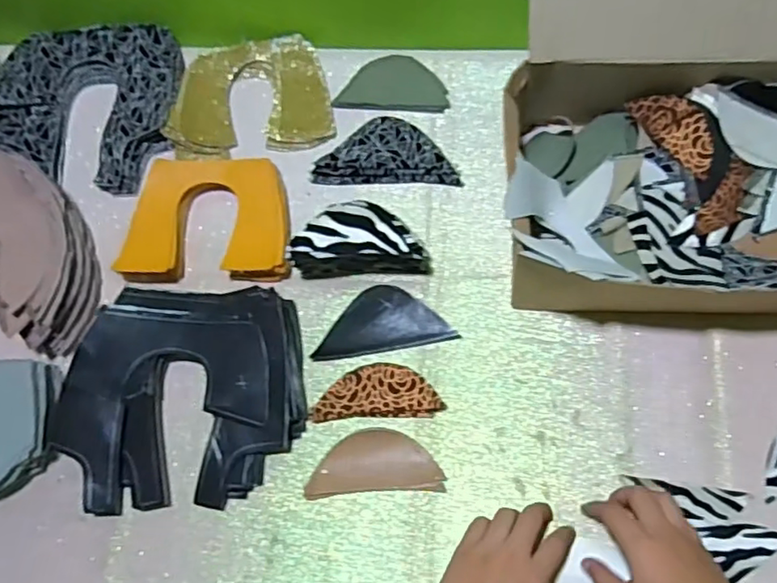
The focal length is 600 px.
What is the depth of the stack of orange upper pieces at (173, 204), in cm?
58.1
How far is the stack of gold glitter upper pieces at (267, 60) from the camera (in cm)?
63.0
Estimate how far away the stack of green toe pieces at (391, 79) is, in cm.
64.5
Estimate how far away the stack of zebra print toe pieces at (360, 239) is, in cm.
55.6
